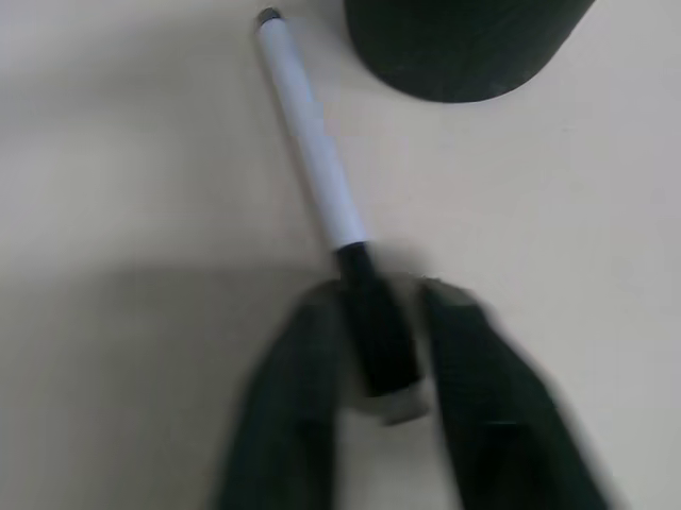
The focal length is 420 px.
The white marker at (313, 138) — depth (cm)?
Close to 10.6 cm.
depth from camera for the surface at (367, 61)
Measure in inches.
Approximately 4.4 in.
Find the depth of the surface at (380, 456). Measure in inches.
That's 3.3 in.
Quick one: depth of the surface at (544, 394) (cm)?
Estimated at 6.7 cm.
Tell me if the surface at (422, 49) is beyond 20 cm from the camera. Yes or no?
No.
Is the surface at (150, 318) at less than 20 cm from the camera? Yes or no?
Yes.
